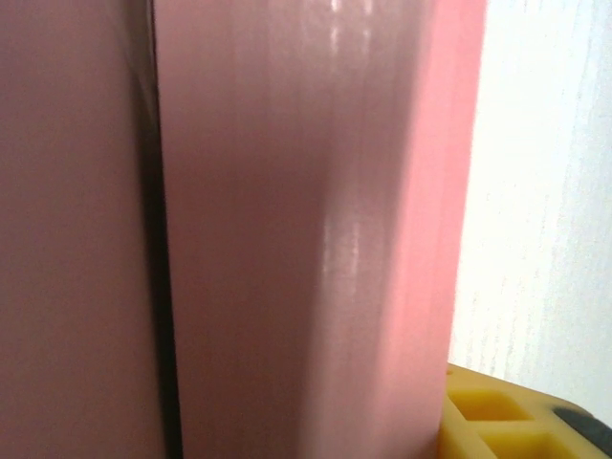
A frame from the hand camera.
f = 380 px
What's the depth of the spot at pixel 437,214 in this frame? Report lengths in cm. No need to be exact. Roughly 5 centimeters from the viewpoint.
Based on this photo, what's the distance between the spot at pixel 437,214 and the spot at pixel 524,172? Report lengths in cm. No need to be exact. 12 centimeters or so.
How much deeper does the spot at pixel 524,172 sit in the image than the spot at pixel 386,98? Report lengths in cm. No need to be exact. 10 centimeters farther.
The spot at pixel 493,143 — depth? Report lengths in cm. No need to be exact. Roughly 15 centimeters.
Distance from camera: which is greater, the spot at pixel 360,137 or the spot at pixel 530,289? The spot at pixel 530,289 is further.
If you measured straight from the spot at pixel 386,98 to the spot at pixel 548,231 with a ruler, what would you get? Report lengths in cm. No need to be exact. I'd say 14 centimeters.
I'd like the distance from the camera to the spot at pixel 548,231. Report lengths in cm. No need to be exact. That's 15 centimeters.
